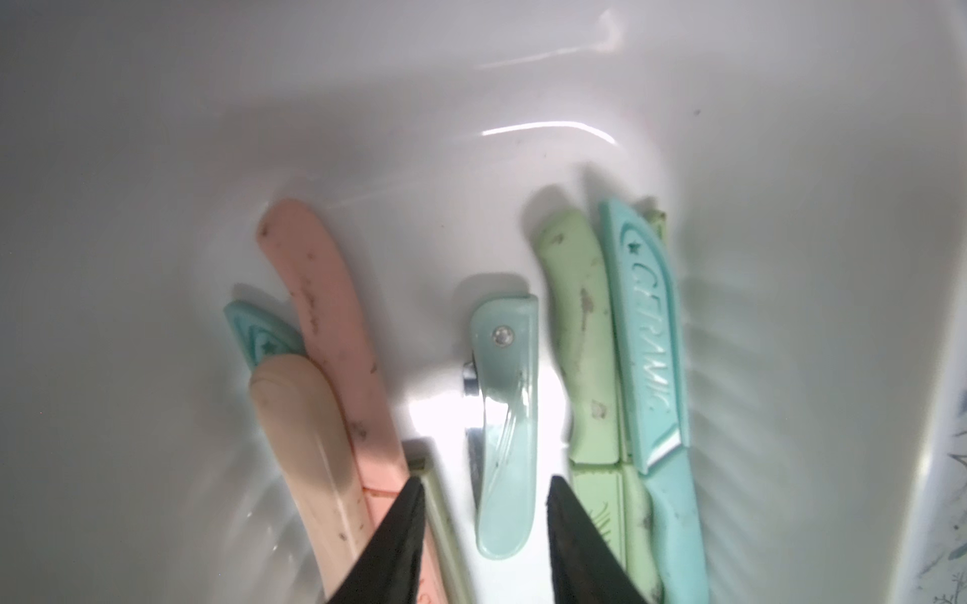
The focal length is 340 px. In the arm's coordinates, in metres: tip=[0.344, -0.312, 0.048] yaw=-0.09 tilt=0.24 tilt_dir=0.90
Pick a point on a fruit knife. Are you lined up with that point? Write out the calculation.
Fruit knife: pixel (504, 397)
Going straight down, the gripper lands at: (473, 433)
Offset right in the image ≈ 0.011 m
Offset up in the image ≈ 0.014 m
Image right, in the arm's axes = (cos(yaw), sin(yaw)) = (cos(-0.09), sin(-0.09)) = (0.996, -0.090)
Image up, in the arm's axes = (-sin(yaw), cos(yaw)) = (0.090, 0.996)
Move = offset right · image right + offset up · image up = 0.011 · (0.996, -0.090) + 0.014 · (0.090, 0.996) = (0.012, 0.013) m
New position = tip + move = (0.344, -0.312) + (0.012, 0.013) = (0.356, -0.299) m
Length of the move = √(0.012² + 0.013²) = 0.018 m
Lined up (within 0.02 m)? 0.018 < 0.02, so yes
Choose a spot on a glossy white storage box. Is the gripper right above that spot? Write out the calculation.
Glossy white storage box: pixel (208, 130)
Going straight down, the gripper lands at: (473, 433)
Offset right in the image ≈ -0.068 m
Offset up in the image ≈ 0.091 m
Image right, in the arm's axes = (cos(yaw), sin(yaw)) = (cos(-0.09), sin(-0.09)) = (0.996, -0.090)
Image up, in the arm's axes = (-sin(yaw), cos(yaw)) = (0.090, 0.996)
Move = offset right · image right + offset up · image up = -0.068 · (0.996, -0.090) + 0.091 · (0.090, 0.996) = (-0.060, 0.097) m
New position = tip + move = (0.344, -0.312) + (-0.060, 0.097) = (0.284, -0.215) m
Length of the move = √((-0.060)² + 0.097²) = 0.114 m
Lined up (within 0.02 m)? 0.114 ≥ 0.02, so no
